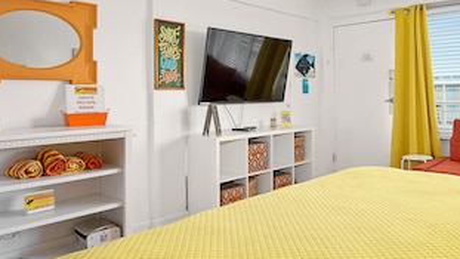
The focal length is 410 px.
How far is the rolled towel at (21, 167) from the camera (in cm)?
244.3
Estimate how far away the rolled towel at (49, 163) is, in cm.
255.7
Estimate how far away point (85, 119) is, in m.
2.809
